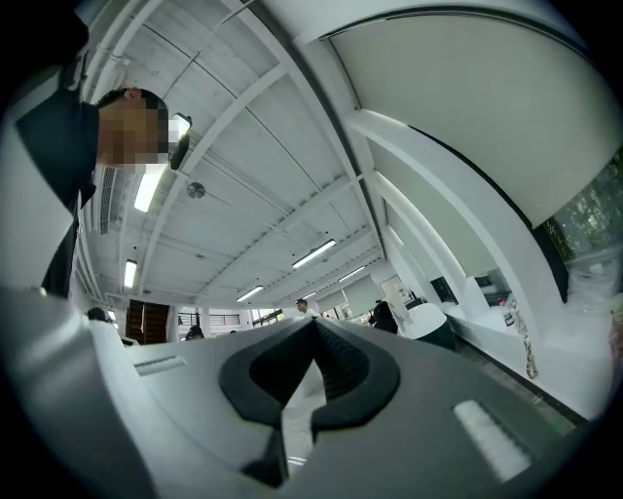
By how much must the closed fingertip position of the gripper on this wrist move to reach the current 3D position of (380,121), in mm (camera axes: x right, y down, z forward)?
(517, -1057, 810)

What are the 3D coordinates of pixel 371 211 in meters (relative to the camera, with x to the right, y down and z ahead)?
(1.164, -0.735, 2.979)

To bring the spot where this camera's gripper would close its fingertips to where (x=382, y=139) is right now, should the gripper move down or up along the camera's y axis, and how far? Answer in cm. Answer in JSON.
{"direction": "up", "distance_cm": 81.2}

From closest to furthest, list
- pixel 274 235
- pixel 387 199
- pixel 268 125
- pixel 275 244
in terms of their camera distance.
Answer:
pixel 268 125 < pixel 387 199 < pixel 274 235 < pixel 275 244

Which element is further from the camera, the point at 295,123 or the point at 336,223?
the point at 336,223

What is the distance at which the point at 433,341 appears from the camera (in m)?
1.097

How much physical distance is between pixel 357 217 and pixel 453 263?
2.305m

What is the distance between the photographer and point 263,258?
3214mm

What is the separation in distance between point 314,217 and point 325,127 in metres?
1.611

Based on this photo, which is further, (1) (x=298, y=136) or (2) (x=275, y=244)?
(2) (x=275, y=244)

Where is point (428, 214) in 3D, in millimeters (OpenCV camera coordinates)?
(1096, -310, 1222)

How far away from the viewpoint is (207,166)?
1326 mm

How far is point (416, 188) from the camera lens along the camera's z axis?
3.847 ft

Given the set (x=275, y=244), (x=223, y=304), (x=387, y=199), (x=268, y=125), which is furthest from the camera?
(x=223, y=304)

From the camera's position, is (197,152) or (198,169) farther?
(198,169)

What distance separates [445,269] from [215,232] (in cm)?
307.7

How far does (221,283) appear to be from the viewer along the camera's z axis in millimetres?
3108

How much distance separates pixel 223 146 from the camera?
1.243 metres

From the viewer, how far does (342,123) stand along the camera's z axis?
4.209 feet

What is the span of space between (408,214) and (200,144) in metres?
2.203

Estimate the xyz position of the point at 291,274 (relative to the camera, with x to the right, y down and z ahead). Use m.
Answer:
(-0.722, 0.804, 4.198)

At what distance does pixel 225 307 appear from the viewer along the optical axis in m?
3.715

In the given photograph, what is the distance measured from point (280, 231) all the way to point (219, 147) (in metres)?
1.485

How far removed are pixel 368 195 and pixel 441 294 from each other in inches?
89.18

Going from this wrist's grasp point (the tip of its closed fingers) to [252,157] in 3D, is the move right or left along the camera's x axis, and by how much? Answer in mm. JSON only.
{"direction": "left", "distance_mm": 730}

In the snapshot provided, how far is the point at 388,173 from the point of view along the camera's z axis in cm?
151.5

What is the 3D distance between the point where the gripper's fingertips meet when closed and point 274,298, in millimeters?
5067
